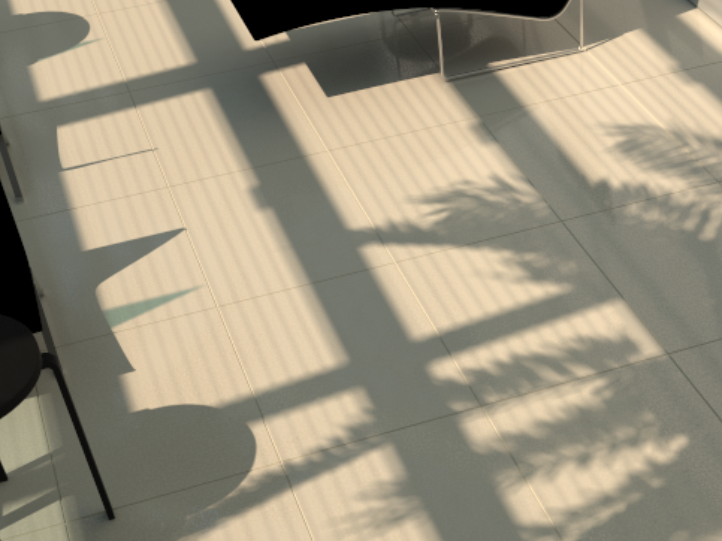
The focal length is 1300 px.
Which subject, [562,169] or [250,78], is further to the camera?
[250,78]

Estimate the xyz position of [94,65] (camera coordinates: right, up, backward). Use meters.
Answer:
(-1.49, 1.11, -8.20)

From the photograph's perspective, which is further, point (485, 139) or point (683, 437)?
point (485, 139)

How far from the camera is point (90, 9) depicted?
8.87m

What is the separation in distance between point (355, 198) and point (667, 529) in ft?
8.96

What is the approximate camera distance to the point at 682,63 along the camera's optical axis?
24.6 ft

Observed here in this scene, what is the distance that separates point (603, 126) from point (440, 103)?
2.99 feet

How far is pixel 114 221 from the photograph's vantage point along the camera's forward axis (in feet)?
22.0

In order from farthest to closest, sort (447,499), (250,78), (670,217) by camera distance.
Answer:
(250,78)
(670,217)
(447,499)

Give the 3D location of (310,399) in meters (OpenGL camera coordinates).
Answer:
(-0.21, -0.51, -5.35)

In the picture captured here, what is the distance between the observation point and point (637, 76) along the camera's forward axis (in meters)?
7.41

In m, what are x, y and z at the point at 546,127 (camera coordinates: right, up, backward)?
(0.96, 0.72, -7.04)

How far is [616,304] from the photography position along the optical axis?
18.6 ft

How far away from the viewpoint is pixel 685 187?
6.41 metres

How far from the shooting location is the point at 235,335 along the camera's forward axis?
5.79 metres

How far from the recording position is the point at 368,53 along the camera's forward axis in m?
7.98

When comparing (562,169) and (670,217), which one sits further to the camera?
(562,169)

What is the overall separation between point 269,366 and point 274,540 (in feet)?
3.43

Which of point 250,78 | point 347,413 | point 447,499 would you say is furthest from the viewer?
point 250,78

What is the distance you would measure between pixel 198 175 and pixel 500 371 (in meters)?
2.29

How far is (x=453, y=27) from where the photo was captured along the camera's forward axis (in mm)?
8155

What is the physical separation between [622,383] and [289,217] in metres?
2.04

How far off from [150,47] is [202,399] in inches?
135
